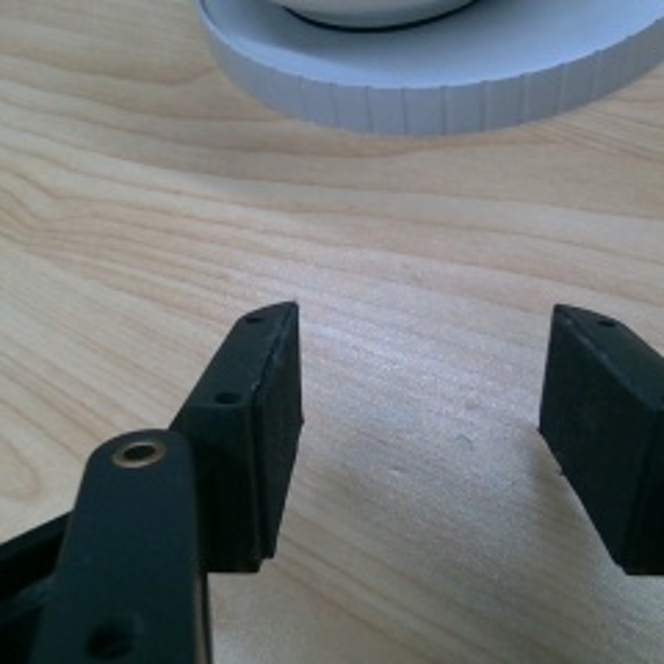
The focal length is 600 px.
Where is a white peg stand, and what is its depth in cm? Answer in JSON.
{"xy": [513, 62], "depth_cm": 15.3}
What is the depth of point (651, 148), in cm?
15.1
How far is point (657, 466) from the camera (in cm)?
7.1
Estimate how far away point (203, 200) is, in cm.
16.2
